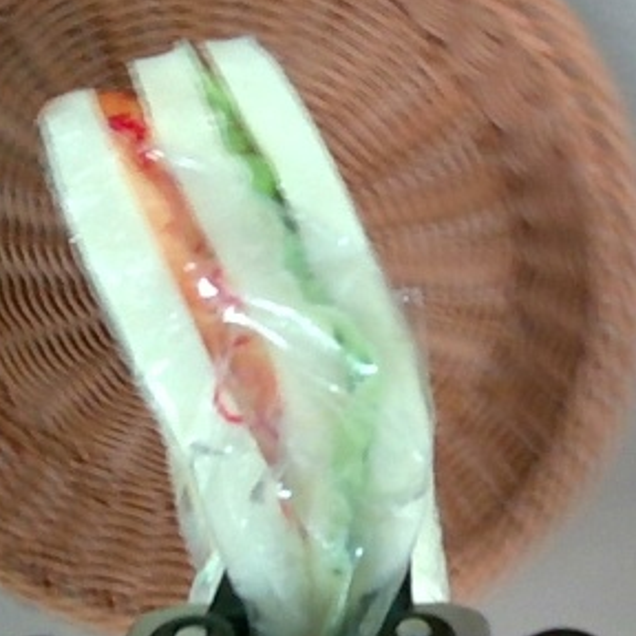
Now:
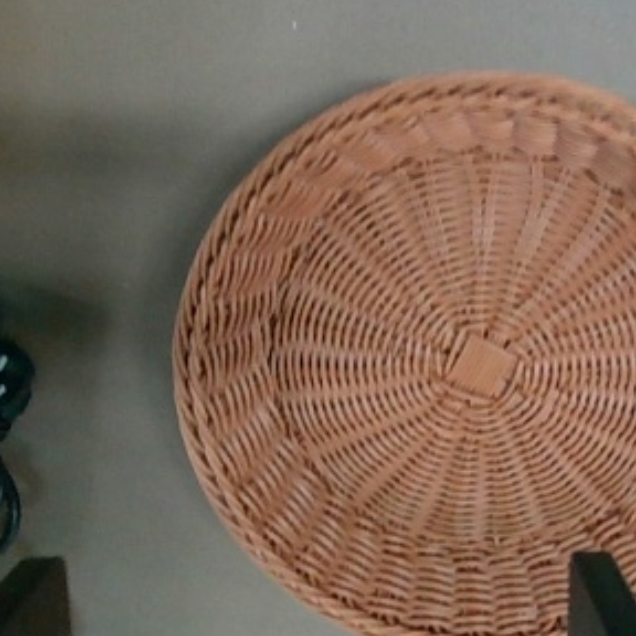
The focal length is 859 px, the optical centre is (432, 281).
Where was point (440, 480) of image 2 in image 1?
hidden
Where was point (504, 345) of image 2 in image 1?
hidden
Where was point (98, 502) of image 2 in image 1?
out of view
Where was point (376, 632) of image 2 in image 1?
[32, 599]
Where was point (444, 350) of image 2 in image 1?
hidden
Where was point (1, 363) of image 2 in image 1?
out of view
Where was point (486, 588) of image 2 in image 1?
hidden
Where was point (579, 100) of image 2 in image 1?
out of view
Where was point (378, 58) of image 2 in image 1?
out of view
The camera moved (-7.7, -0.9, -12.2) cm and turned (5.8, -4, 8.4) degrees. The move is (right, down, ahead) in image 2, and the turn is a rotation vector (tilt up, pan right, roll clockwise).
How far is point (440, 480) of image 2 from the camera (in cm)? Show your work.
Same point in image 1: hidden, so can't triangulate
Depth ≈ 45.5 cm
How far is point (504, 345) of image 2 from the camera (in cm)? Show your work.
Same point in image 1: hidden, so can't triangulate
Depth ≈ 43.4 cm
